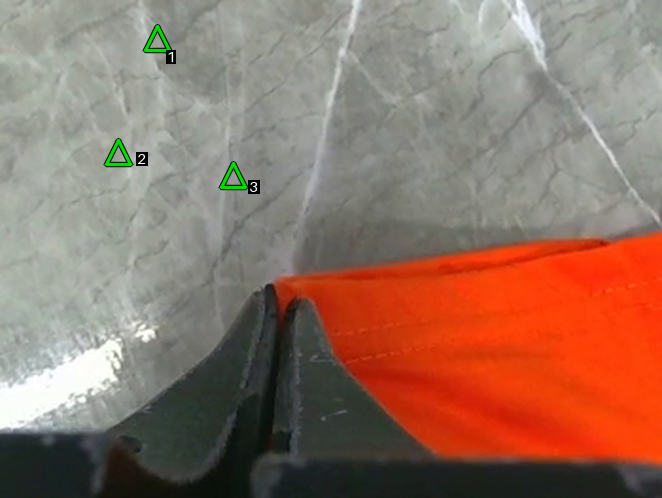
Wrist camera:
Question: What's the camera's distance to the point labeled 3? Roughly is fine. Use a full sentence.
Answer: The camera is separated from the point labeled 3 by 8 inches.

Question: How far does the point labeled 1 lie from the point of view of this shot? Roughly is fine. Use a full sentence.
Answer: The image puts the point labeled 1 at a depth of 8 inches.

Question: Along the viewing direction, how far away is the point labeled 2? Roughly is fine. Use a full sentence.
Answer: The estimated depth of the point labeled 2 from the camera is 8 inches.

